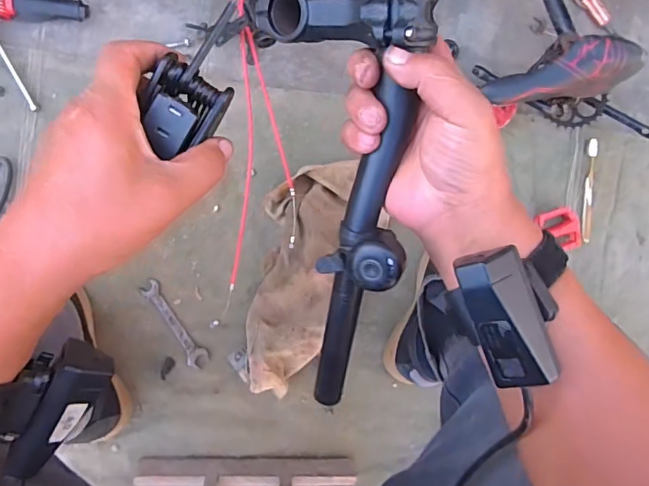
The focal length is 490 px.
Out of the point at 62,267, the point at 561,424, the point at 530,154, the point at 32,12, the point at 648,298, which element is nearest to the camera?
the point at 62,267

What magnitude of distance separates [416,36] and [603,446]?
0.793 feet

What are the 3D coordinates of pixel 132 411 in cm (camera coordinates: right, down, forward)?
(-28.5, 24.5, 75.4)

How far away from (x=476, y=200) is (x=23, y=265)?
0.766 ft

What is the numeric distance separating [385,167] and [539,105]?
1.764ft

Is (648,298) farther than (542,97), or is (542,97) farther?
(648,298)

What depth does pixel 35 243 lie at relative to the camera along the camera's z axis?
0.758 ft

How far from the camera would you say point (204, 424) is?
29.42 inches

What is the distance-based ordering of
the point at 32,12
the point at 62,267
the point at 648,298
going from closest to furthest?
the point at 62,267 < the point at 32,12 < the point at 648,298

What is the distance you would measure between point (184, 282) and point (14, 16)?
45.0 cm

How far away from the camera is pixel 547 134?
0.808m

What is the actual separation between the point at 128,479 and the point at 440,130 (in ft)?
2.326

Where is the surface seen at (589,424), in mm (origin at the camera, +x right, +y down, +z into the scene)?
(142, 95, 274)

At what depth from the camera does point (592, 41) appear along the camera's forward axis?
2.070 ft

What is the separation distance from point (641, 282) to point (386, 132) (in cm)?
80.1

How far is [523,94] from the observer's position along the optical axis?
68.4 centimetres

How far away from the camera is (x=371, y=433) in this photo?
0.817 meters

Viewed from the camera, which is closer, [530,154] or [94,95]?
[94,95]

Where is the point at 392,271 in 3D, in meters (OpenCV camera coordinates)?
(0.039, 0.015, 0.281)

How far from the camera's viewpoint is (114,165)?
0.789 feet

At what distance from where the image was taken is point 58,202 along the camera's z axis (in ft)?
0.767

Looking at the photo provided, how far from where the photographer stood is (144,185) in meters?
0.247

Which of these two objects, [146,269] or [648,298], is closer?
[146,269]
